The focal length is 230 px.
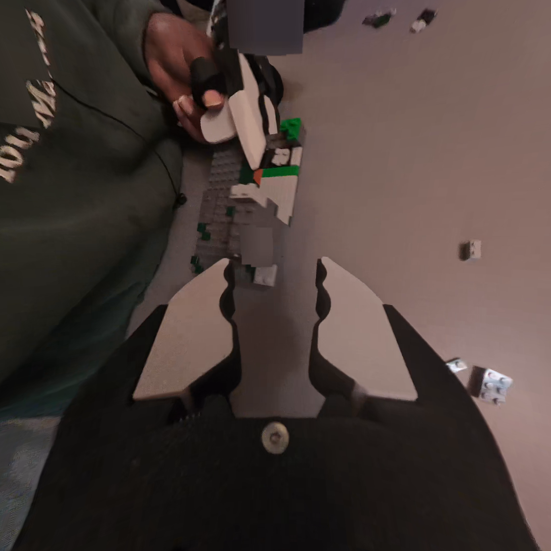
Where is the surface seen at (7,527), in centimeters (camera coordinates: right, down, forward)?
(-46.2, 43.4, 39.9)

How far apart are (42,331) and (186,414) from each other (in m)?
0.19

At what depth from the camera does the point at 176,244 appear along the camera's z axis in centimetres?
28.2

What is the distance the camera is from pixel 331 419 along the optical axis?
52 millimetres

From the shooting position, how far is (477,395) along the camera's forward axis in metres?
0.18

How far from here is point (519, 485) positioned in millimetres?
168

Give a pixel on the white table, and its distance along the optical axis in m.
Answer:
(417, 149), 0.244 m

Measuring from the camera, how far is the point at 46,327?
176 millimetres

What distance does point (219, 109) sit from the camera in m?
0.20

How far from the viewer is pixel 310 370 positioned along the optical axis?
3.13 inches

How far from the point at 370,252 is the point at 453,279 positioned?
7.5 cm

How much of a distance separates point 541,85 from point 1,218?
478 millimetres

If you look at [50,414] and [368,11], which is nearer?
[50,414]

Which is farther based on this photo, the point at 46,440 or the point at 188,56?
the point at 46,440

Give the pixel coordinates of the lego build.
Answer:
[265,193]

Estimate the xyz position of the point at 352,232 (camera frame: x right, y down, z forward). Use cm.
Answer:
(8.0, -4.5, 23.9)

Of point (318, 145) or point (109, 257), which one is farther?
point (318, 145)

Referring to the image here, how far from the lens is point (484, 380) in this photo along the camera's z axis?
7.07 inches

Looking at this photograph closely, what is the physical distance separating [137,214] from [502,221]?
1.148 feet
